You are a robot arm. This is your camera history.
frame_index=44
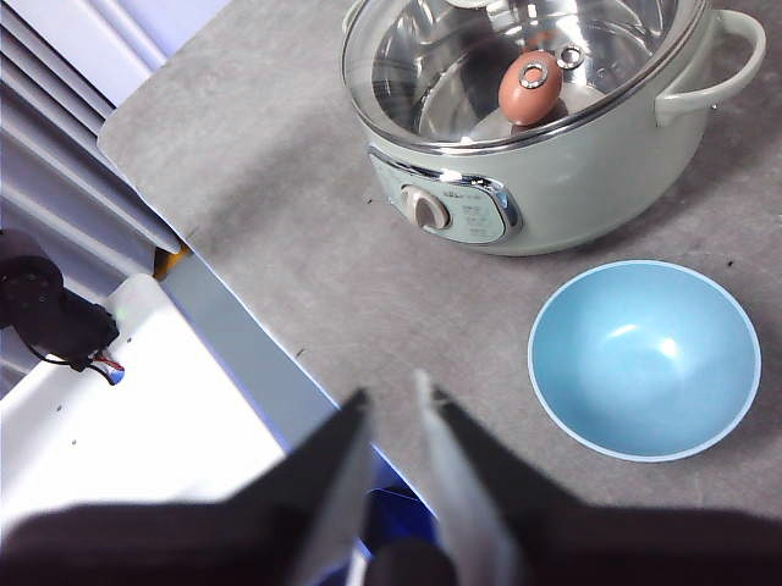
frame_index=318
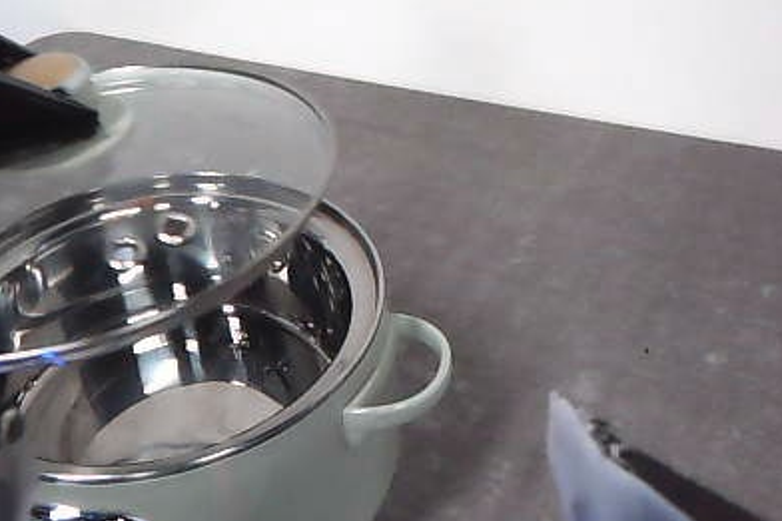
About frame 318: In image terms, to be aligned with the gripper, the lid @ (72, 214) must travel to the right.
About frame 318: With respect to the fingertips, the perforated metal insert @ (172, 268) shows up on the left side of the frame.
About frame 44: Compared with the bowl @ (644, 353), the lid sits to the left in the photo.
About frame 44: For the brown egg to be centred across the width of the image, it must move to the left.
